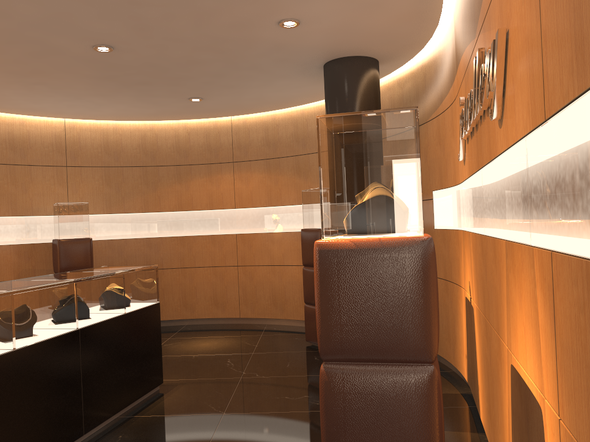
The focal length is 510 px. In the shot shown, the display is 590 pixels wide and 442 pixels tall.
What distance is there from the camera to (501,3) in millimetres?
2200

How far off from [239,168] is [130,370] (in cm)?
428

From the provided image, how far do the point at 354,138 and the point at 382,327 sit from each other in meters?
0.74

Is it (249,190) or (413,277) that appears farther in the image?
(249,190)

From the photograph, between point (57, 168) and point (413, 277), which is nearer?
point (413, 277)

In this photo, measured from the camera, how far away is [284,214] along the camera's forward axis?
25.8 feet

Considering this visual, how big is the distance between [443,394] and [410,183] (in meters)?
3.17

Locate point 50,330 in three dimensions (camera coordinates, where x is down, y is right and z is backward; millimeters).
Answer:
(759, -1692, -3535)

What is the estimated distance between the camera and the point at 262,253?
26.3 feet

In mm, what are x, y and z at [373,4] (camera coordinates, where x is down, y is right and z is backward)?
(-1749, 634, -4119)

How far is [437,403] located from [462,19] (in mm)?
2864

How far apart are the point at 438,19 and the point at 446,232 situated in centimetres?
198

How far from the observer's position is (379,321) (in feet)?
6.43

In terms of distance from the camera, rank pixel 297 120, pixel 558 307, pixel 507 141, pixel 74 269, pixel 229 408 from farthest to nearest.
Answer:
pixel 297 120 > pixel 74 269 > pixel 229 408 > pixel 507 141 > pixel 558 307

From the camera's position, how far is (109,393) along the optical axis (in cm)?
416

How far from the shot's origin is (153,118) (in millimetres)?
7961

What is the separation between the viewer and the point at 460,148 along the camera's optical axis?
153 inches

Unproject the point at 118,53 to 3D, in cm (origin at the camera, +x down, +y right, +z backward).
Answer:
(-164, -172, -499)

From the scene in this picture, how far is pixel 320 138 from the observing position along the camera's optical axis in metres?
2.05

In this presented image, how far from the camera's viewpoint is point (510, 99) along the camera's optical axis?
209 centimetres

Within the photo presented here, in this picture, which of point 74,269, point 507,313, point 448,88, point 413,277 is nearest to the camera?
point 413,277

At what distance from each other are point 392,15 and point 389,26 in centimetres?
25

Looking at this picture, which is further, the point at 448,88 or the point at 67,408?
the point at 448,88
